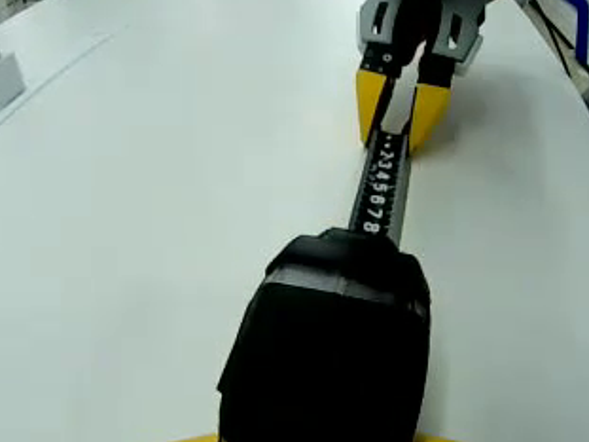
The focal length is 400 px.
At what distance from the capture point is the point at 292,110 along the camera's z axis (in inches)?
11.60

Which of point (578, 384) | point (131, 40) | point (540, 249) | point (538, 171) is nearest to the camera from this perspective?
point (578, 384)

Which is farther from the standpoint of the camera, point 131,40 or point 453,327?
point 131,40

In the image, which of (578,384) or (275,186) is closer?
(578,384)

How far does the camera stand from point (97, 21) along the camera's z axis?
0.544m

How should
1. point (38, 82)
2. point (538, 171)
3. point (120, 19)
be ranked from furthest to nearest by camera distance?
point (120, 19)
point (38, 82)
point (538, 171)

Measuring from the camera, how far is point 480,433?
13.2 cm

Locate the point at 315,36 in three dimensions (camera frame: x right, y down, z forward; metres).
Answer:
(0.020, -0.202, 0.406)

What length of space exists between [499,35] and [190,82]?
399 mm

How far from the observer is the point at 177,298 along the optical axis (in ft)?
0.605

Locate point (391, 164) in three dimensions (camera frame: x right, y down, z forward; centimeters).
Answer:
(5.9, -3.6, 24.0)

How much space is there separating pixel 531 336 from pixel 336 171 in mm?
147

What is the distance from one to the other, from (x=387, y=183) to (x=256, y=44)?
25.1 centimetres

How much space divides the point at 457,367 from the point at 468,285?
0.150 feet

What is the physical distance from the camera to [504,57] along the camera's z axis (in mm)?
387

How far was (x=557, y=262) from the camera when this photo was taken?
18.9cm

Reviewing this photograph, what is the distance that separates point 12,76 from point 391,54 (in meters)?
0.396

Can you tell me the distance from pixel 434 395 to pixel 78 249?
201mm

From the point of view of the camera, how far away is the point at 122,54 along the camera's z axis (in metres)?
0.413

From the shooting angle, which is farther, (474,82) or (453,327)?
(474,82)

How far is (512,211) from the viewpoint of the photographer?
0.218 m

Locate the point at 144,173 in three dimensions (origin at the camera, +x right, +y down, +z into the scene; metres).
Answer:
(-0.099, -0.032, 0.251)

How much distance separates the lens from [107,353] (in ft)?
0.537
